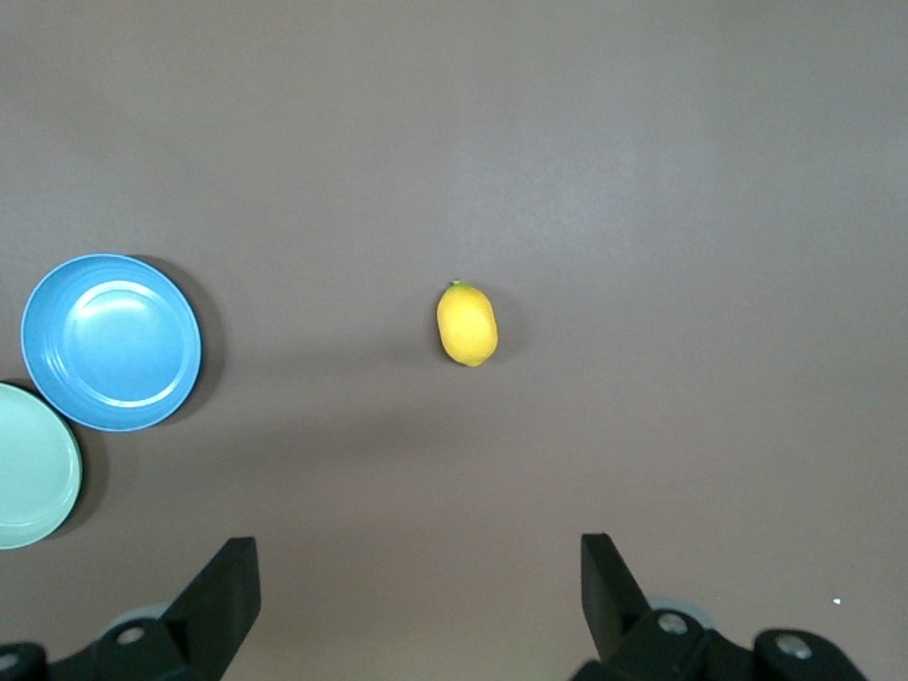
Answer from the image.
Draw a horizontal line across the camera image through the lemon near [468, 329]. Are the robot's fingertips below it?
Yes.
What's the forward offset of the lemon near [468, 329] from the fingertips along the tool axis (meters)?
0.387 m.
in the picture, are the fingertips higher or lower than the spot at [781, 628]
Higher.
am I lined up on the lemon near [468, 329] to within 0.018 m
No.
